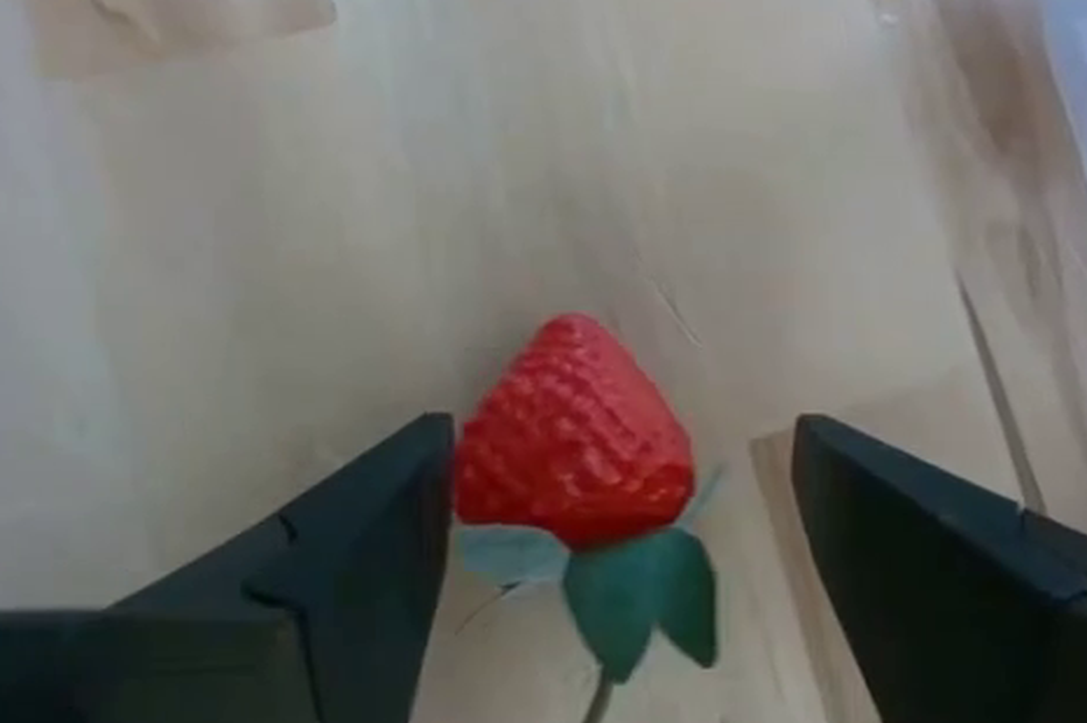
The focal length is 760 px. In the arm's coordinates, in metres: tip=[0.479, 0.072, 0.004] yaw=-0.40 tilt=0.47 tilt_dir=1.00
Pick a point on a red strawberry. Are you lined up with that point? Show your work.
Red strawberry: pixel (572, 460)
Spot straight below the gripper: (646, 451)
Error right in the image: about -0.012 m
Error up in the image: about -0.001 m
Image right, in the arm's axes = (cos(yaw), sin(yaw)) = (cos(-0.40), sin(-0.40)) = (0.921, -0.389)
Image up, in the arm's axes = (-sin(yaw), cos(yaw)) = (0.389, 0.921)
Move = error right * image right + error up * image up = -0.012 * (0.921, -0.389) + (-0.001) * (0.389, 0.921) = (-0.011, 0.004) m
New position = tip + move = (0.479, 0.072) + (-0.011, 0.004) = (0.468, 0.076) m
Length of the move = sqrt((-0.011)^2 + 0.004^2) = 0.012 m
Lined up (within 0.02 m)? 0.012 < 0.02, so yes
